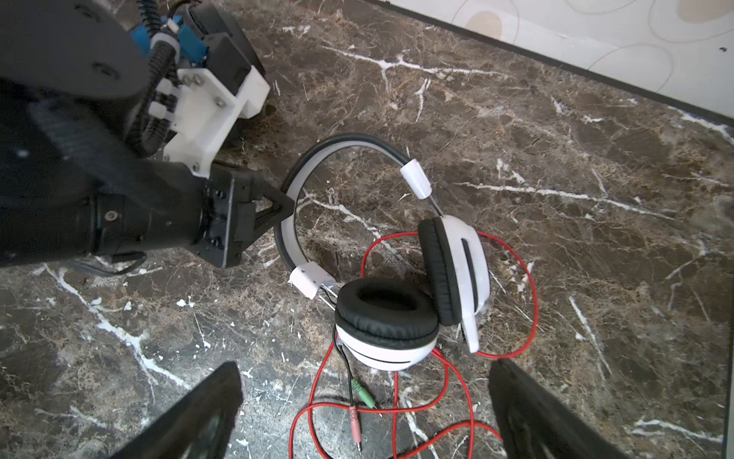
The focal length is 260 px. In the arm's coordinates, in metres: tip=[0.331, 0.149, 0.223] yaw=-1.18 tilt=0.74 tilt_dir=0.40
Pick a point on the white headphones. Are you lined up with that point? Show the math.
White headphones: pixel (388, 318)
Spot straight below the gripper: (365, 336)
Offset right in the image ≈ 0.018 m
Offset up in the image ≈ 0.013 m
Image right, in the arm's axes = (cos(yaw), sin(yaw)) = (cos(-1.18), sin(-1.18)) = (0.381, -0.925)
Image up, in the arm's axes = (-sin(yaw), cos(yaw)) = (0.925, 0.381)
Move = offset right × image right + offset up × image up = 0.018 × (0.381, -0.925) + 0.013 × (0.925, 0.381) = (0.019, -0.012) m
Target = tip + move = (0.331, 0.149) + (0.019, -0.012) = (0.350, 0.137) m
Distance to move = √(0.019² + (-0.012)²) = 0.022 m
Lined up (within 0.02 m)? 0.022 ≥ 0.02, so no
